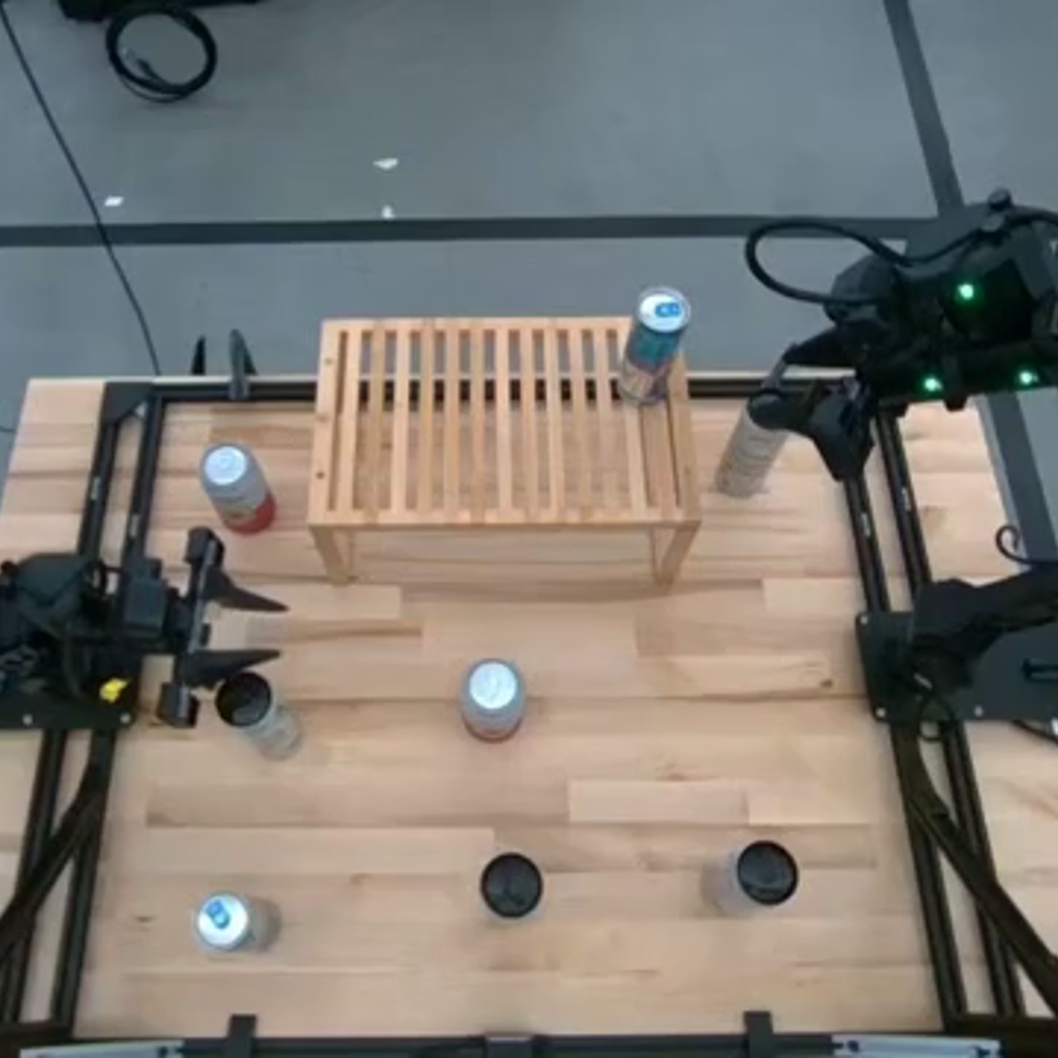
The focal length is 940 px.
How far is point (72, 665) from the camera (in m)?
0.908
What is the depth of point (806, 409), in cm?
63.8
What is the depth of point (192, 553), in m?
0.862
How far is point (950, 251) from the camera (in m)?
0.548
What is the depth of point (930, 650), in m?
0.915
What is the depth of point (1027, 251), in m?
0.531
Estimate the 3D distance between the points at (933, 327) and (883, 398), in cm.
5.8
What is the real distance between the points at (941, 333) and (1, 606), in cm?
81.0
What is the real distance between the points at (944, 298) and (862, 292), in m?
0.058
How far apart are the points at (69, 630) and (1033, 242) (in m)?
0.775
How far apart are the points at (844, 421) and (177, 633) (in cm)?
60.3
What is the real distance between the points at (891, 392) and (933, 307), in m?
0.062
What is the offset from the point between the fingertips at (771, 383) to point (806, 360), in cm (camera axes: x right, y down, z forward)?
3.0, -1.9, 0.5
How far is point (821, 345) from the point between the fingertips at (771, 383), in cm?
4.7
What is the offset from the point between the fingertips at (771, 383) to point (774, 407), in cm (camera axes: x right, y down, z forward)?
-1.0, 2.4, -4.2
